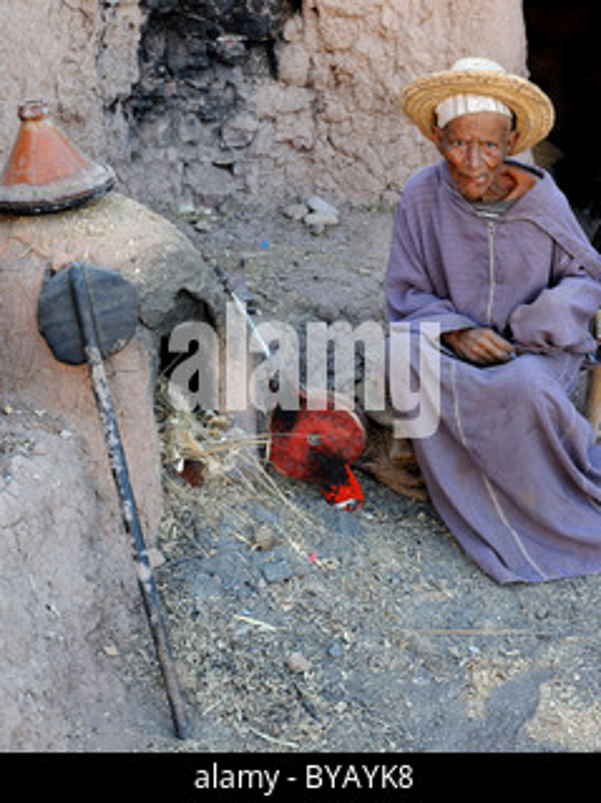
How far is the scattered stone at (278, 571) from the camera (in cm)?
393.4
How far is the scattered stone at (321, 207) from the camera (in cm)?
589.1
